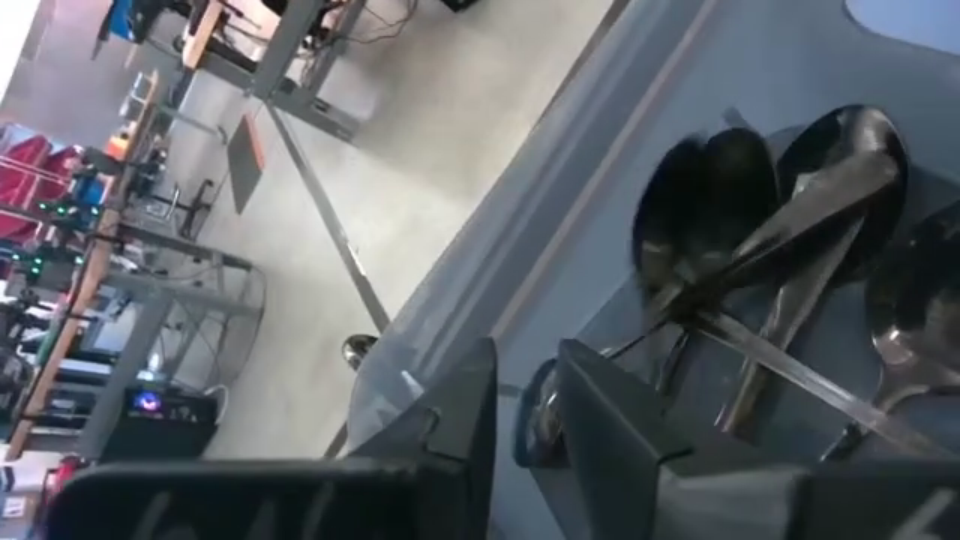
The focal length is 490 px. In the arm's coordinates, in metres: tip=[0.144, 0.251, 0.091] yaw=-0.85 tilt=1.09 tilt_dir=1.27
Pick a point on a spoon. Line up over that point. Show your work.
Spoon: at (915, 279)
Going straight down, the gripper lands at: (702, 421)
Gap right in the picture: about 0.068 m
Gap up in the picture: about 0.028 m
Picture right, in the arm's axes = (cos(yaw), sin(yaw)) = (cos(-0.85), sin(-0.85)) = (0.660, -0.751)
Picture up, in the arm's axes = (-sin(yaw), cos(yaw)) = (0.751, 0.660)
Move = gap right * picture right + gap up * picture up = 0.068 * (0.660, -0.751) + 0.028 * (0.751, 0.660) = (0.066, -0.033) m
Goal = tip + move = (0.144, 0.251) + (0.066, -0.033) = (0.210, 0.218) m
Length of the move = sqrt(0.066^2 + (-0.033)^2) = 0.074 m
Lined up already (within 0.02 m)? 0.074 >= 0.02, so no
